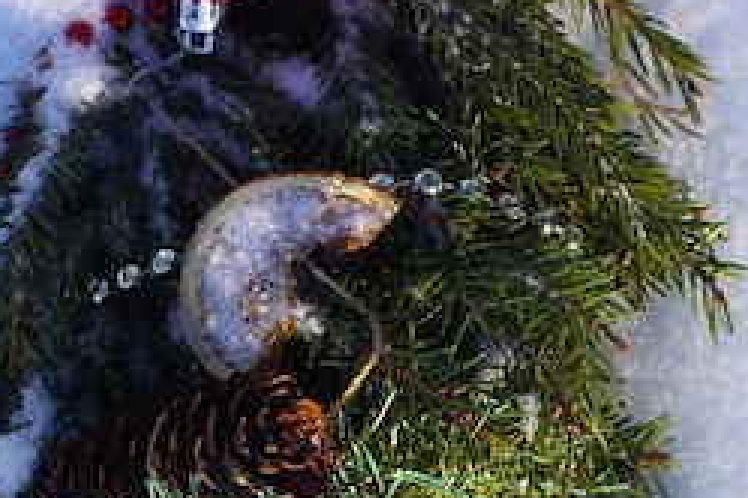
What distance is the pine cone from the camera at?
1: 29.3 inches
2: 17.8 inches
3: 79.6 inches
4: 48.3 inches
1
